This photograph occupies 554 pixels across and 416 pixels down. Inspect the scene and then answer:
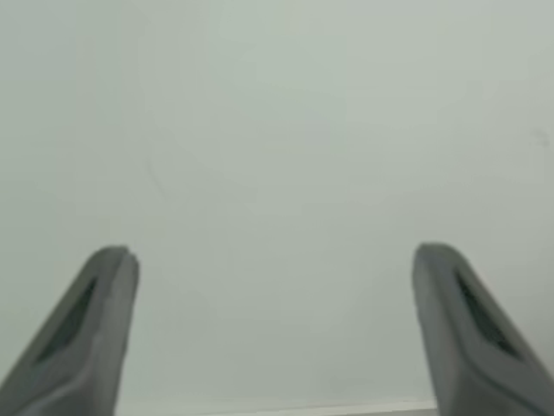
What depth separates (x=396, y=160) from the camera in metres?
0.710

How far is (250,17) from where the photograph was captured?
60.3 centimetres

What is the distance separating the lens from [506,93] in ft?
2.339

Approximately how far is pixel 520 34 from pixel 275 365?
43.8cm

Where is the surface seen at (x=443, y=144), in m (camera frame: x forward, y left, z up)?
(0.718, -0.172, 0.066)

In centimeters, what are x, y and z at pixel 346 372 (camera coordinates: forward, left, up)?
(81.9, -8.2, -19.6)

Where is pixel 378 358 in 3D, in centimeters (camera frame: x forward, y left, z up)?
(82.4, -12.1, -18.0)

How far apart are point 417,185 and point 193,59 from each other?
0.276m

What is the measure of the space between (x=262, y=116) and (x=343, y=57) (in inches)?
3.64

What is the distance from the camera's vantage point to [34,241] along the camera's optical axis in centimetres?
63.3

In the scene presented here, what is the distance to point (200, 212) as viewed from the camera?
0.670 m

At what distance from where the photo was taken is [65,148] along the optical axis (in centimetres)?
60.5

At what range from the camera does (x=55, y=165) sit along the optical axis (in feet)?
1.996

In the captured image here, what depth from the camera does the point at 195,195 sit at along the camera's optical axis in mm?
660

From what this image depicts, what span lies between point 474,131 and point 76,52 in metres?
0.404

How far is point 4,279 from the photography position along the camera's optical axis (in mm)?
640

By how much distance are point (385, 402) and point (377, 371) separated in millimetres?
54

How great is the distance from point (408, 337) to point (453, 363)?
762 mm
